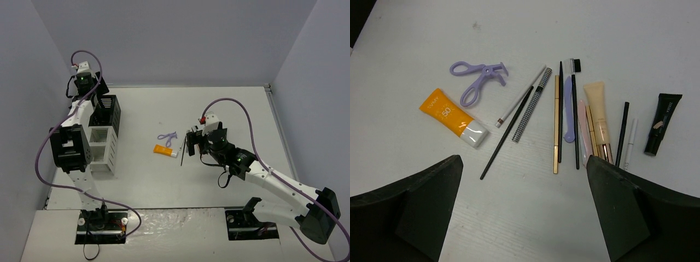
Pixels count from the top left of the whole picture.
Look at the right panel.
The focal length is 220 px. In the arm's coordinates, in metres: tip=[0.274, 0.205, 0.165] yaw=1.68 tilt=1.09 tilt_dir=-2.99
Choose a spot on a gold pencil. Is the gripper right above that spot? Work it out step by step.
Gold pencil: at (557, 123)
Going straight down, the gripper lands at: (536, 171)
Gap right in the picture: about 0.033 m
Gap up in the picture: about 0.069 m
Picture right, in the arm's axes = (cos(yaw), sin(yaw)) = (cos(1.68), sin(1.68)) = (-0.109, 0.994)
Picture up, in the arm's axes = (-sin(yaw), cos(yaw)) = (-0.994, -0.109)
Move = gap right * picture right + gap up * picture up = 0.033 * (-0.109, 0.994) + 0.069 * (-0.994, -0.109) = (-0.072, 0.025) m
Target = tip + move = (0.274, 0.205) + (-0.072, 0.025) = (0.202, 0.230) m
Distance to move = sqrt((-0.072)^2 + 0.025^2) = 0.076 m
Lined up (within 0.02 m)? 0.076 >= 0.02, so no
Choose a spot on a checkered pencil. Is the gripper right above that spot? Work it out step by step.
Checkered pencil: at (531, 104)
Going straight down, the gripper lands at: (536, 171)
Gap right in the picture: about -0.004 m
Gap up in the picture: about 0.099 m
Picture right, in the arm's axes = (cos(yaw), sin(yaw)) = (cos(1.68), sin(1.68)) = (-0.109, 0.994)
Picture up, in the arm's axes = (-sin(yaw), cos(yaw)) = (-0.994, -0.109)
Move = gap right * picture right + gap up * picture up = -0.004 * (-0.109, 0.994) + 0.099 * (-0.994, -0.109) = (-0.098, -0.015) m
Target = tip + move = (0.274, 0.205) + (-0.098, -0.015) = (0.176, 0.190) m
Distance to move = sqrt((-0.098)^2 + (-0.015)^2) = 0.099 m
Lined up (within 0.02 m)? 0.099 >= 0.02, so no
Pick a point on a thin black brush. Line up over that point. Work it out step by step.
Thin black brush: at (507, 131)
Going straight down, the gripper lands at: (536, 171)
Gap right in the picture: about -0.043 m
Gap up in the picture: about 0.058 m
Picture right, in the arm's axes = (cos(yaw), sin(yaw)) = (cos(1.68), sin(1.68)) = (-0.109, 0.994)
Picture up, in the arm's axes = (-sin(yaw), cos(yaw)) = (-0.994, -0.109)
Move = gap right * picture right + gap up * picture up = -0.043 * (-0.109, 0.994) + 0.058 * (-0.994, -0.109) = (-0.053, -0.049) m
Target = tip + move = (0.274, 0.205) + (-0.053, -0.049) = (0.221, 0.156) m
Distance to move = sqrt((-0.053)^2 + (-0.049)^2) = 0.072 m
Lined up before moving (within 0.02 m)? 0.072 >= 0.02, so no
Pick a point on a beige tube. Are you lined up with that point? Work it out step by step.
Beige tube: at (599, 117)
Going straight down, the gripper lands at: (536, 171)
Gap right in the picture: about 0.093 m
Gap up in the picture: about 0.075 m
Picture right, in the arm's axes = (cos(yaw), sin(yaw)) = (cos(1.68), sin(1.68)) = (-0.109, 0.994)
Picture up, in the arm's axes = (-sin(yaw), cos(yaw)) = (-0.994, -0.109)
Move = gap right * picture right + gap up * picture up = 0.093 * (-0.109, 0.994) + 0.075 * (-0.994, -0.109) = (-0.085, 0.084) m
Target = tip + move = (0.274, 0.205) + (-0.085, 0.084) = (0.189, 0.289) m
Distance to move = sqrt((-0.085)^2 + 0.084^2) = 0.120 m
Lined up (within 0.02 m)? 0.120 >= 0.02, so no
